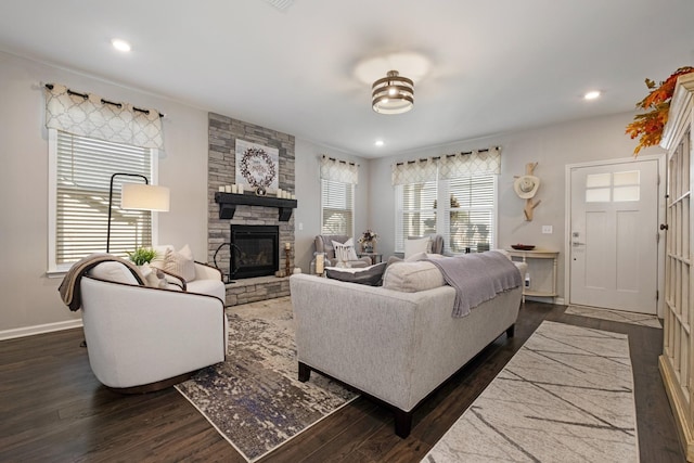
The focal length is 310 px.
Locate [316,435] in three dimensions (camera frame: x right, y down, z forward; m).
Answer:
(-0.16, 1.07, 1.63)

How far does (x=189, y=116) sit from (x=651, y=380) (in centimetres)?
550

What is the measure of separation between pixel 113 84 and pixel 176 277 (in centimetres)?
247

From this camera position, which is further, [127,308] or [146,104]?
[146,104]

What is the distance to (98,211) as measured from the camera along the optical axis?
3.54 meters

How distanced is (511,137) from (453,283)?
4290 millimetres

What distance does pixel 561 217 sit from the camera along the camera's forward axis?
15.3 feet

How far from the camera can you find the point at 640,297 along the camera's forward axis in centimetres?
409

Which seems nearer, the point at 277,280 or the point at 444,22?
the point at 444,22

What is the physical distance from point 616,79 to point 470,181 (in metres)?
2.52

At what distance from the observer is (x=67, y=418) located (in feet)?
5.78

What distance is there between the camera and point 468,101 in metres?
3.89

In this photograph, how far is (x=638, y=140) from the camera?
414cm

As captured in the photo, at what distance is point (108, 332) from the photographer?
1848mm

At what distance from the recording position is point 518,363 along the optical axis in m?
2.55

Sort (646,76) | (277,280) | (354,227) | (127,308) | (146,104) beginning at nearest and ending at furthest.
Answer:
(127,308)
(646,76)
(146,104)
(277,280)
(354,227)

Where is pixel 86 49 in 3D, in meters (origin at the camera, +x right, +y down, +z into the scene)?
(-2.44, -1.70, 2.89)

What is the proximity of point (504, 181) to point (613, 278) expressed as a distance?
6.65ft

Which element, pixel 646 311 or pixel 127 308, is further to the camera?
pixel 646 311

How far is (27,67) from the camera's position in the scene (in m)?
3.08

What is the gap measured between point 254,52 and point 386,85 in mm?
1285

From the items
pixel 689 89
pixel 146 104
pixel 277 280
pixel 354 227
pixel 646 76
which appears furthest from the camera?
pixel 354 227

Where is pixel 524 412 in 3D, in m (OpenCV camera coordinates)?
(1.07, 1.09, 1.87)
